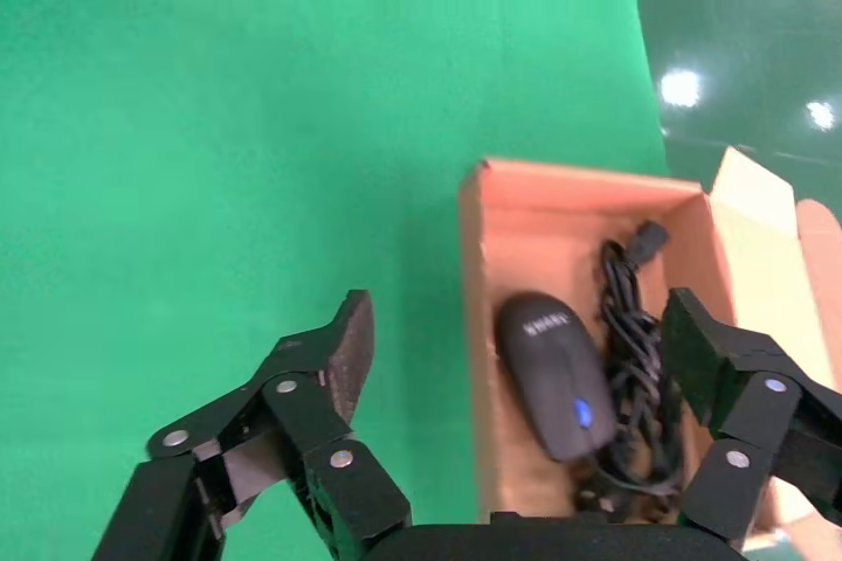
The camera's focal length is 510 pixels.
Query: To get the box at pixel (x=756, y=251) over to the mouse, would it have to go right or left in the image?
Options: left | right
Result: left
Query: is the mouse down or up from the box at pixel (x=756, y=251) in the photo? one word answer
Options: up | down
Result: down
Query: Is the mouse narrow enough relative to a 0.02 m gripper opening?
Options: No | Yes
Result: No
